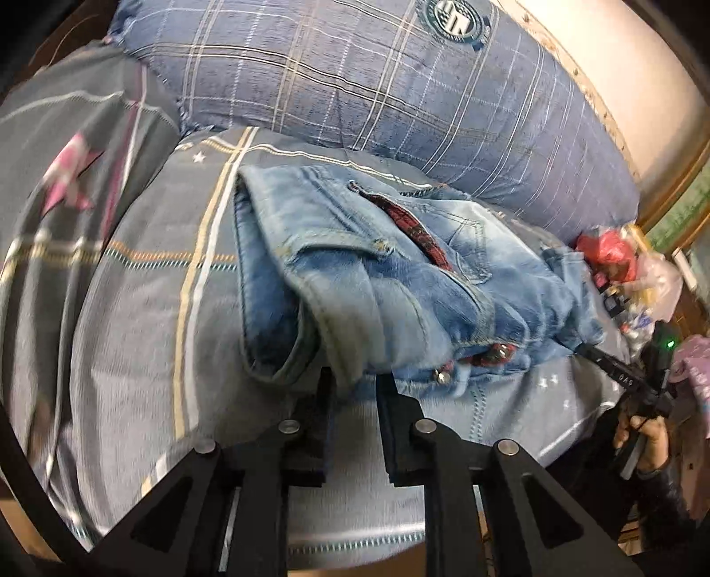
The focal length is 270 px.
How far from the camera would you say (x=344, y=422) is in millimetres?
151

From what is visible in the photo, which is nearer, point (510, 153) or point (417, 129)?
point (417, 129)

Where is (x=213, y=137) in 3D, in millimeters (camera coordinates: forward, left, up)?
(257, 176, 208)

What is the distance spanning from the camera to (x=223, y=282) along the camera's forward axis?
170mm

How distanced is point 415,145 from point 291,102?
0.218 metres

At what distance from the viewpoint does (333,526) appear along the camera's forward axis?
11.3cm

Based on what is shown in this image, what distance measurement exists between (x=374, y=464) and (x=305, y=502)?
4.8cm

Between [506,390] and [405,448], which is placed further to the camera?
[506,390]

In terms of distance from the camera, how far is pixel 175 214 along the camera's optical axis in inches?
7.00

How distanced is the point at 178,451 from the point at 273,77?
1.399 ft

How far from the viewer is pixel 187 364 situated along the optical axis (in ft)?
0.438

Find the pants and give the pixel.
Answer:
(390, 284)

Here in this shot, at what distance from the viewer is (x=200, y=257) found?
0.170 m

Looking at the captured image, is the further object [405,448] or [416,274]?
[416,274]

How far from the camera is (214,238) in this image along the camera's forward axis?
184 millimetres

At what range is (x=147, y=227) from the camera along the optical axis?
156 mm

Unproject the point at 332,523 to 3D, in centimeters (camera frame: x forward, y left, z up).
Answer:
(11.4, 1.2, -12.2)

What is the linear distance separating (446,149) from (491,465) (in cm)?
49.7
